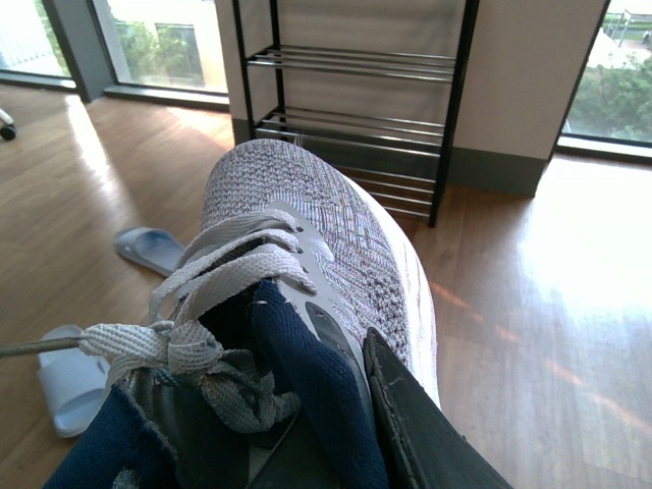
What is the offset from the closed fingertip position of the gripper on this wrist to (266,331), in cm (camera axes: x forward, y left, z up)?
(-2.3, 1.9, 0.7)

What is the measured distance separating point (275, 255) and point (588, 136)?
162.9 cm

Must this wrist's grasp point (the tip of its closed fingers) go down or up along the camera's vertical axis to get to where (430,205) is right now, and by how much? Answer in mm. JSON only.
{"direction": "up", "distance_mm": 144}

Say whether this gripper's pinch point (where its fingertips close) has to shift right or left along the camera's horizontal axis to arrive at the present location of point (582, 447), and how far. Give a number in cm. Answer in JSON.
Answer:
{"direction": "right", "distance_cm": 37.5}

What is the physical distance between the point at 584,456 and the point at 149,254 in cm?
94.0

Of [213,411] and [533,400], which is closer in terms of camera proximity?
[213,411]

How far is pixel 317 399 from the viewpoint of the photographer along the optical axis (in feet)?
0.22

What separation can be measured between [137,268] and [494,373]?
79.2cm

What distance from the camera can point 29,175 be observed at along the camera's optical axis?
134.6cm

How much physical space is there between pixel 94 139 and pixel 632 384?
5.965 feet

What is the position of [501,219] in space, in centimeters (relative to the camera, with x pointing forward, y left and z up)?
(105.7, -45.8, 7.8)

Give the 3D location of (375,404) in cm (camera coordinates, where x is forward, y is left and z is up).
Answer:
(7.5, -0.9, -2.9)

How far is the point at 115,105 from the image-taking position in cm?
191.6

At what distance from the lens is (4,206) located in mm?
1194

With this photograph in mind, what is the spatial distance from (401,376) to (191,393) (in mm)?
46

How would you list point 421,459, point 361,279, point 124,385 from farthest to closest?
point 361,279
point 124,385
point 421,459

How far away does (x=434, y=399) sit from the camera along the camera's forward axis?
0.13 m

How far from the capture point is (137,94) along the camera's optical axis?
1803 millimetres

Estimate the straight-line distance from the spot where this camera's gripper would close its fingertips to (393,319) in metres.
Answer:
0.04

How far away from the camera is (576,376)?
0.69 meters

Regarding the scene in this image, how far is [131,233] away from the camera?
1049mm

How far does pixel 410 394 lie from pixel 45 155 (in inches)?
70.22

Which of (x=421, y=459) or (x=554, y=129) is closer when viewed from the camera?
(x=421, y=459)

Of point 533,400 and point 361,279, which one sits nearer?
point 361,279

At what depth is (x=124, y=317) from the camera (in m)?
0.82

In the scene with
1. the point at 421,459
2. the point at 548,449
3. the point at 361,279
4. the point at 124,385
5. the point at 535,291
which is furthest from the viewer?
the point at 535,291

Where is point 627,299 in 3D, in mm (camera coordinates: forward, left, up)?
(824, -617, -102)
